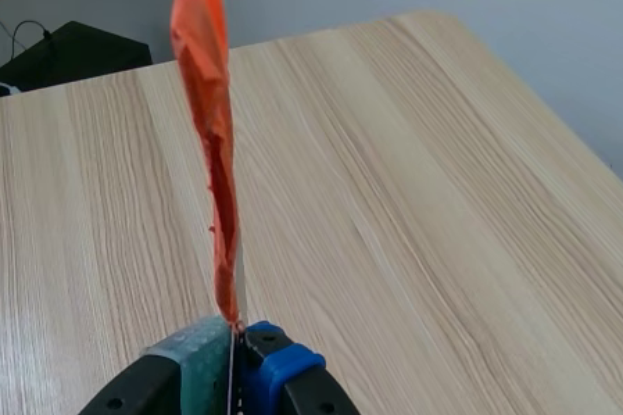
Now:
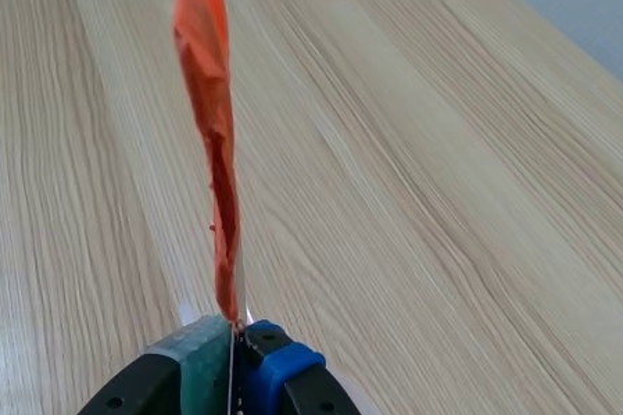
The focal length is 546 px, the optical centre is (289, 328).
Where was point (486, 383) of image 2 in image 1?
out of view
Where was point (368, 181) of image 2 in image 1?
[393, 269]
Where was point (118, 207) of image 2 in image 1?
[187, 289]
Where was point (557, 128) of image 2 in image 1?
[556, 220]
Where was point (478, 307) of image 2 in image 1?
[480, 385]
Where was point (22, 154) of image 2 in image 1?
[107, 239]
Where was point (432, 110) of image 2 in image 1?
[449, 202]
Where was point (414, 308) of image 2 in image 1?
[428, 385]
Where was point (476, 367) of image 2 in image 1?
out of view
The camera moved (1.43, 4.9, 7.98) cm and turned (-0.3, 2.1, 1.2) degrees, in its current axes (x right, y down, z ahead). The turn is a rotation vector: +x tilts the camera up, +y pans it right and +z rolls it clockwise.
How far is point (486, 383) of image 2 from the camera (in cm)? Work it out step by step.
In image 1: out of view, so can't triangulate
Depth ≈ 29.7 cm
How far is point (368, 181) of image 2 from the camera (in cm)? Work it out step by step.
In image 1: (393, 269)
Lens distortion: small
Corrected for the turn = (393, 269) rotated by (0.3, -2.1, -1.2) degrees = (371, 265)
Shift in y = 265 - 181 = 84 px
Pixels from centre = 265 - 328 = -63 px
Depth = (focal length · move down - pixels from centre · move ahead) / shift = (546 · 4.9 - (-63) · 7.98) / 84 = (2675.4 - (-502.74)) / 84 = 3178.14 / 84 = 37.8 cm
